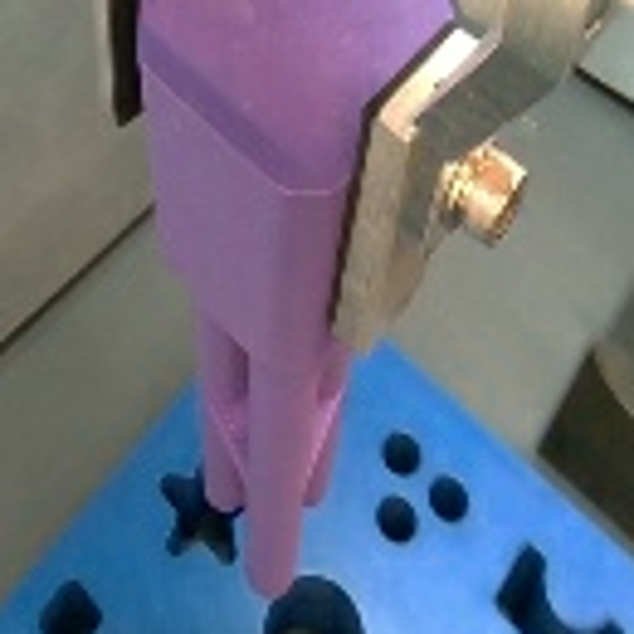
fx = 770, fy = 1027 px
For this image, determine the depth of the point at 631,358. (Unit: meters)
0.469 m, roughly.
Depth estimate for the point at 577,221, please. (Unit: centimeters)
Roughly 51.9 cm from the viewpoint.
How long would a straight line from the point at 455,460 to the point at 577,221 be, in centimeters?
About 20.3 cm, straight-line.
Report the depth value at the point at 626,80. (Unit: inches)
Estimated at 22.8 in.
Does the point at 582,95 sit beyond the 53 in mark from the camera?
nope
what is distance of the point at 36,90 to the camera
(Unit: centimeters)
Its depth is about 43.7 cm.
